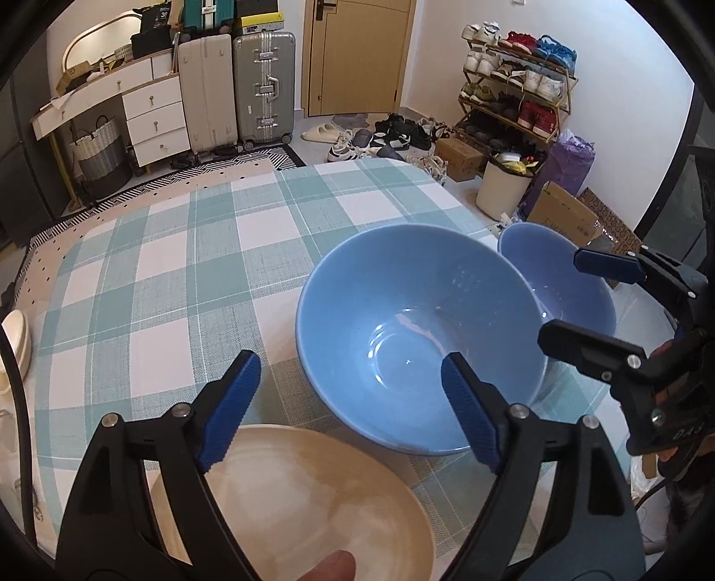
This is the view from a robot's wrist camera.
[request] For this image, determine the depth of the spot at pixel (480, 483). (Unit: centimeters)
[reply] 21.0cm from the camera.
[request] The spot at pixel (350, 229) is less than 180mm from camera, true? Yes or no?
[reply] no
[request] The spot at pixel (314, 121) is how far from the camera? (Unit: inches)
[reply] The spot at pixel (314, 121) sits about 87.9in away.
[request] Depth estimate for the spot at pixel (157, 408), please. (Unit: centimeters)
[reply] It's about 22.5cm away.
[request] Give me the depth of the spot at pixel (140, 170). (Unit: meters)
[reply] Approximately 1.532m.
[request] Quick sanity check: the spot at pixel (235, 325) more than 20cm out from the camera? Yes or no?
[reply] yes
